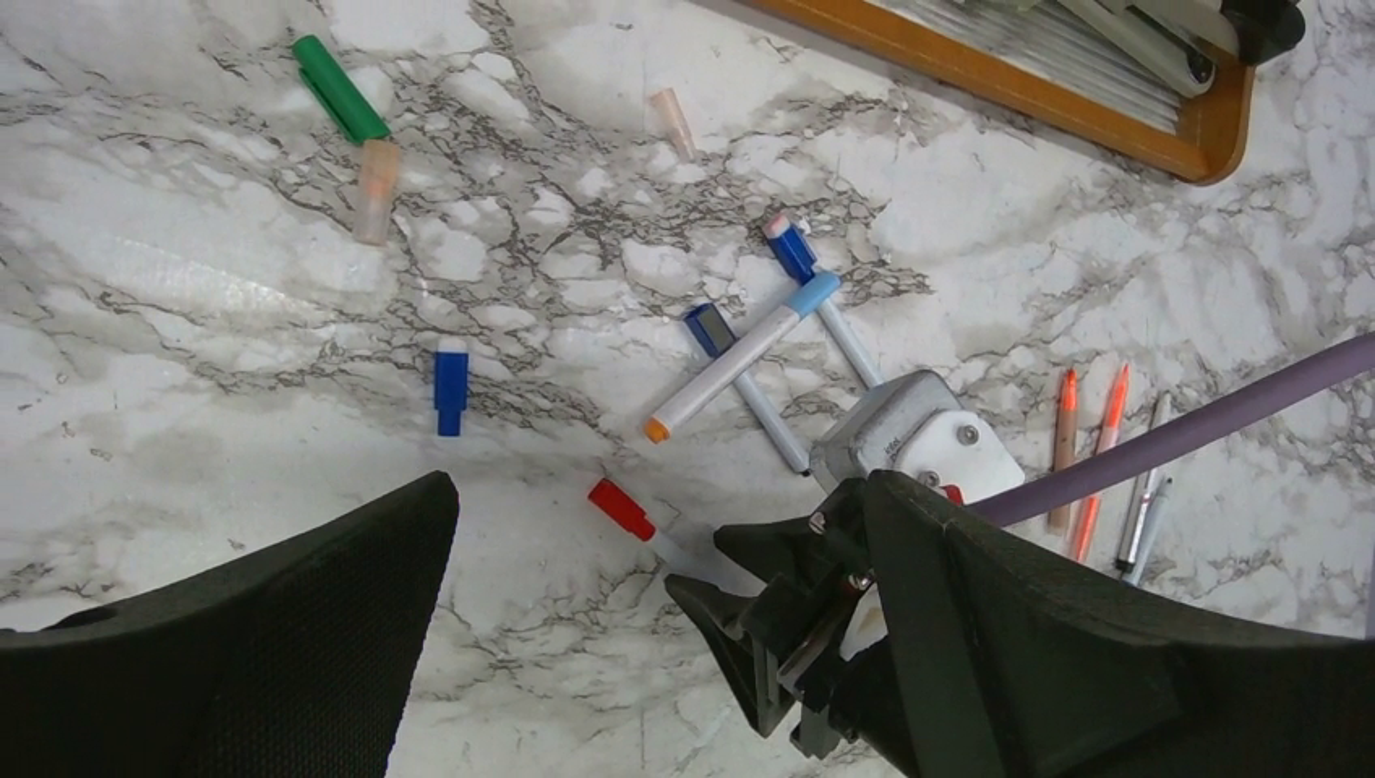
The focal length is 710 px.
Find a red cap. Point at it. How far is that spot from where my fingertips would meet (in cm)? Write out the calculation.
Where the fingertips would meet: pixel (659, 485), depth ≈ 14.9 cm
Red cap: pixel (608, 498), depth ≈ 31.6 cm
Ahead = object depth - fingertip depth = 31.6 - 14.9 = 16.7 cm
Right of the fingertips ≈ -3.1 cm
Down from the fingertips ≈ 2.7 cm
Straight-line distance = √(ahead² + right² + down²) = √(16.7² + (-3.1)² + 2.7²) = 17.2 cm
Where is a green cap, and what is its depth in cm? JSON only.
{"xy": [341, 98], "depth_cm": 26.1}
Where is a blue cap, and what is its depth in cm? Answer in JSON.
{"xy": [451, 360], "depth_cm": 28.2}
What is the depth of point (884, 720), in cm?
22.6
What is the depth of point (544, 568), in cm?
31.5
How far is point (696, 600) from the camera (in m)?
0.298
